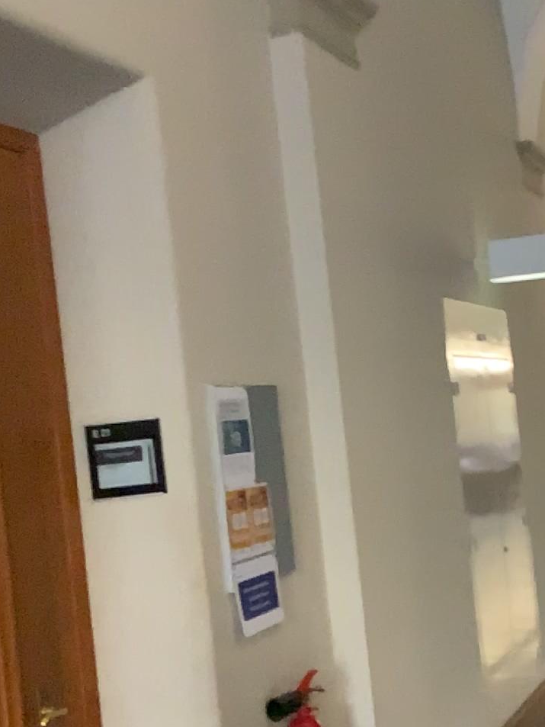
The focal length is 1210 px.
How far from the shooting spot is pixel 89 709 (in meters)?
3.33

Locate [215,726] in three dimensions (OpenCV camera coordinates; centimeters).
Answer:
(-16, 100, 329)

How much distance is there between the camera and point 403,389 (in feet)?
15.4

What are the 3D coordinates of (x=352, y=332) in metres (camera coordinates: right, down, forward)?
(0.29, -0.11, 4.32)

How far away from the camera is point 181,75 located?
3.55m

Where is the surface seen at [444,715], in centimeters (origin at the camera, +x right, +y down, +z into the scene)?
(67, 138, 464)

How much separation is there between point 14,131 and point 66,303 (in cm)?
47

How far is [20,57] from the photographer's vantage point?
298 cm

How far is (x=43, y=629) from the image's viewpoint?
3.17 meters

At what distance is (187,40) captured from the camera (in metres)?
3.60

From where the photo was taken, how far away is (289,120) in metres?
4.10

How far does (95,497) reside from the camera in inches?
132

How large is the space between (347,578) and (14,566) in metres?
1.37

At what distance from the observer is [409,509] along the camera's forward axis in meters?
4.59
